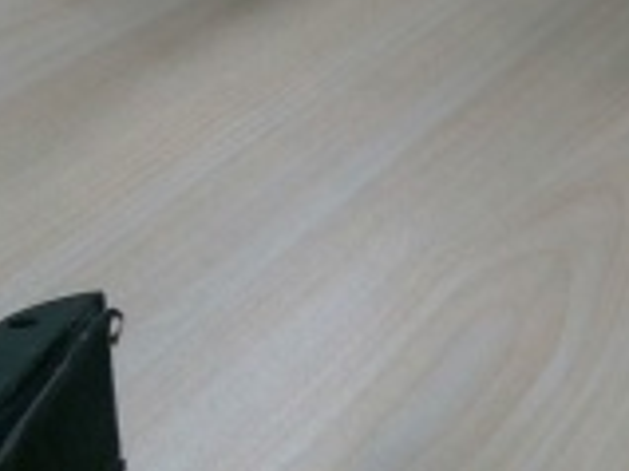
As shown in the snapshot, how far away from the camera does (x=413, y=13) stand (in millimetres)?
260

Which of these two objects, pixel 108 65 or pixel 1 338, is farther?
pixel 108 65

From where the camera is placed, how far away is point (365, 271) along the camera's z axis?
7.57 inches

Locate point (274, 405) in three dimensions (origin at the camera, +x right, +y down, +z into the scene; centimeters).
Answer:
(-0.8, 3.3, 16.7)

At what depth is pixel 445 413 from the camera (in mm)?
170

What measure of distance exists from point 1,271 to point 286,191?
0.214 ft

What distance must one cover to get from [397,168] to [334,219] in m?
0.025

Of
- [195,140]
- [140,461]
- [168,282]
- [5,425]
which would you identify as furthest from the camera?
[195,140]

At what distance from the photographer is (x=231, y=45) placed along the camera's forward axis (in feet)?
0.786

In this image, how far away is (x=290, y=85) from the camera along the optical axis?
0.231 metres

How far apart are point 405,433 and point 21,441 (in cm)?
10.3

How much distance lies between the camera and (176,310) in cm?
18.0

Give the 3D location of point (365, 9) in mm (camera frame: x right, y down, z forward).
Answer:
(16, -67, 259)

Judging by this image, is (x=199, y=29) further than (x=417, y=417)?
Yes

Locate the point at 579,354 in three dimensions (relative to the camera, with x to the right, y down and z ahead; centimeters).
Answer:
(5.8, 2.6, 18.3)

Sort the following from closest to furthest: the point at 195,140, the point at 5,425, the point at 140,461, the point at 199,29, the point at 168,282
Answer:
the point at 5,425, the point at 140,461, the point at 168,282, the point at 195,140, the point at 199,29

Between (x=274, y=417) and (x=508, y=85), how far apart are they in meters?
0.127

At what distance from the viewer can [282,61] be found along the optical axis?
0.237 m

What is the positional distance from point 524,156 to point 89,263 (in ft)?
0.371

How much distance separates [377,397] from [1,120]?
113 mm

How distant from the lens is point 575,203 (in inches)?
8.44

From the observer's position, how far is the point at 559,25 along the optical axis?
265 millimetres

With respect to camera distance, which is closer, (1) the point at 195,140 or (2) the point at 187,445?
(2) the point at 187,445
